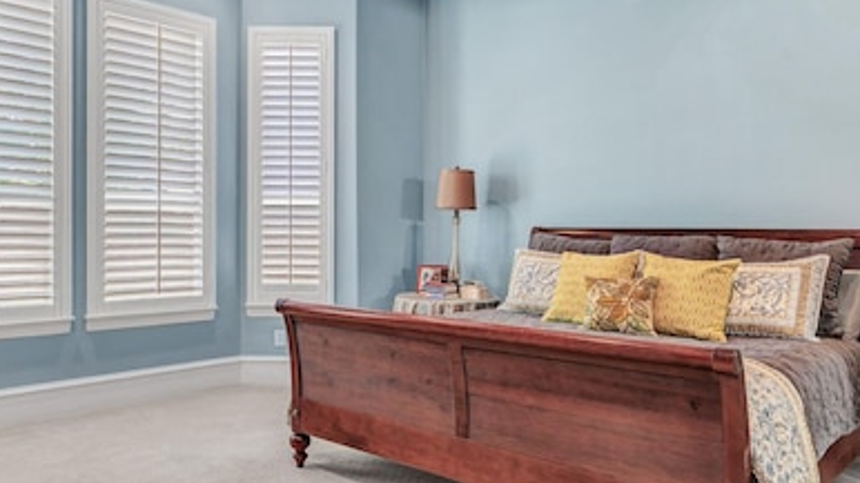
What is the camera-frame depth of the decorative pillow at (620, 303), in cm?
346.3
